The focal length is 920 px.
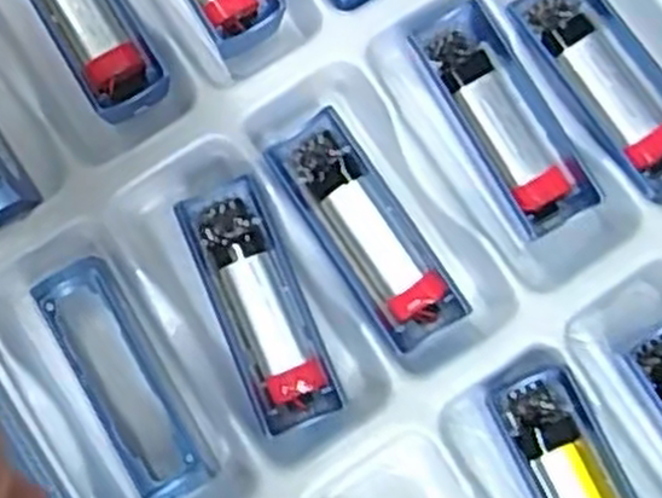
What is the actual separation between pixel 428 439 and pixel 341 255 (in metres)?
0.063

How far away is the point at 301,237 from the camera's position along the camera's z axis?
0.990 ft

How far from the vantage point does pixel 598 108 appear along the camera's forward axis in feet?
1.023

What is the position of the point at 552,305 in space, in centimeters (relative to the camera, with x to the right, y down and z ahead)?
(6.9, 1.7, 29.9)

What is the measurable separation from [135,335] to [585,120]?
0.542 feet

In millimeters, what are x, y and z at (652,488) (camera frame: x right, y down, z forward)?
(101, 76, 307)

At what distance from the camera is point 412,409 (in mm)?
291

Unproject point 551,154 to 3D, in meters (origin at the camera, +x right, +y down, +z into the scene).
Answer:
(0.072, -0.031, 0.308)

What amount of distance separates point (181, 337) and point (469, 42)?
138 mm

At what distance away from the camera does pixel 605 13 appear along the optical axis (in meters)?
0.313

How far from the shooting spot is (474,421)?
31.1 centimetres

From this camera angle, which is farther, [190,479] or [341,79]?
[341,79]

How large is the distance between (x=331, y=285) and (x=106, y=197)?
78 millimetres

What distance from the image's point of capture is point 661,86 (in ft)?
1.026

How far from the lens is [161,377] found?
0.989 feet

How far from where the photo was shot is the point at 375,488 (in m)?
0.304

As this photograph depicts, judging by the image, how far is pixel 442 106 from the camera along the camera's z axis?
1.025ft

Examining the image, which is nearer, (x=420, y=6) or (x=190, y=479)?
(x=190, y=479)

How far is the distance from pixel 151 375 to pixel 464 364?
3.97 inches

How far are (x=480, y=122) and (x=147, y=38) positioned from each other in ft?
0.377
